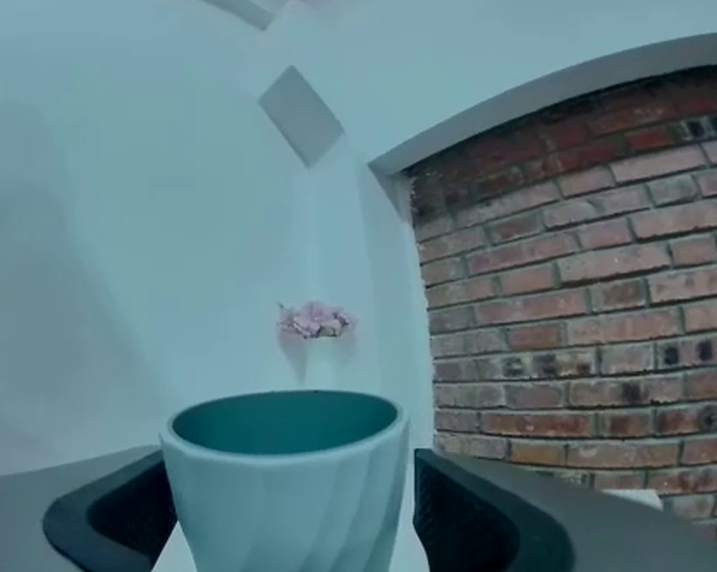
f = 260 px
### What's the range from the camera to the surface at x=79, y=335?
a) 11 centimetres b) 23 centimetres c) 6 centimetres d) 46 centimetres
b)

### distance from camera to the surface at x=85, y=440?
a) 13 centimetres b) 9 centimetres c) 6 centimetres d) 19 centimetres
d)

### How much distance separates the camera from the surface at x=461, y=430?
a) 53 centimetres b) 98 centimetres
a)

